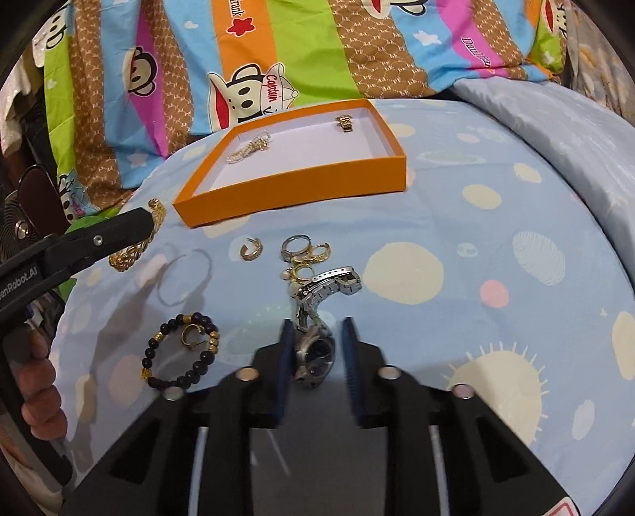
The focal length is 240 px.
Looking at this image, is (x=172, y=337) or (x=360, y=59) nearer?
(x=172, y=337)

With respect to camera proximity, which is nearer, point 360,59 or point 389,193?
point 389,193

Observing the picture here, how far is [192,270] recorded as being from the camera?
183mm

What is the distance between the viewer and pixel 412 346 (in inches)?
4.42

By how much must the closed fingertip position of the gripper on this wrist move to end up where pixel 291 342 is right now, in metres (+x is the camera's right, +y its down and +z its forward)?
(-0.013, -0.005, -0.029)

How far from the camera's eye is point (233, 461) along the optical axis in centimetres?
4.1

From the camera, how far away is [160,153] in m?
0.535

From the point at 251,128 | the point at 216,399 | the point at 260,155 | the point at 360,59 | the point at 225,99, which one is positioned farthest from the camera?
the point at 225,99

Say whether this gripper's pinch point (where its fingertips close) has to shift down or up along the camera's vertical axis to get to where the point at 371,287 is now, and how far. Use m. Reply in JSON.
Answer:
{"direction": "up", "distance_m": 0.025}

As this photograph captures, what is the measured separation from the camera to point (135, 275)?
20.3 cm

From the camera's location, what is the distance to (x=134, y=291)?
0.189 meters

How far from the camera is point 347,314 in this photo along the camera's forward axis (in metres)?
0.131

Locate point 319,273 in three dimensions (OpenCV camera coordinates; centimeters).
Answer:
(0.0, 0.4, 15.3)

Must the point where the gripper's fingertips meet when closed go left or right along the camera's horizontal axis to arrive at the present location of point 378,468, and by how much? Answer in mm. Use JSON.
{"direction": "right", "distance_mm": 26}

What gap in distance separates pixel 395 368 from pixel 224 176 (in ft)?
0.924

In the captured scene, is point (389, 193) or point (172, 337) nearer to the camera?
point (172, 337)

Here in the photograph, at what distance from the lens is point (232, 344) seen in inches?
5.33

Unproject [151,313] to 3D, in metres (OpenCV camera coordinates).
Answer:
(-0.138, 0.038, 0.166)

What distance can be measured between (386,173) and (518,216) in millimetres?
113

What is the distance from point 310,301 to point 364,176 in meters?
0.111

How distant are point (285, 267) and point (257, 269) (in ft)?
0.068

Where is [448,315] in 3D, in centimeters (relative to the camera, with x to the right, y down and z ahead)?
(6.9, 2.6, 11.6)

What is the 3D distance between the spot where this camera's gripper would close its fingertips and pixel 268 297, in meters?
0.043

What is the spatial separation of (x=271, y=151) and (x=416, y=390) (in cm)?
30.5

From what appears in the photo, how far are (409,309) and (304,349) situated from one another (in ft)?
0.200

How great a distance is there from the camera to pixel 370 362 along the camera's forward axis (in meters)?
0.083

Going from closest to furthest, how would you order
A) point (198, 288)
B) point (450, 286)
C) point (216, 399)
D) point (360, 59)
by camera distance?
1. point (216, 399)
2. point (450, 286)
3. point (198, 288)
4. point (360, 59)
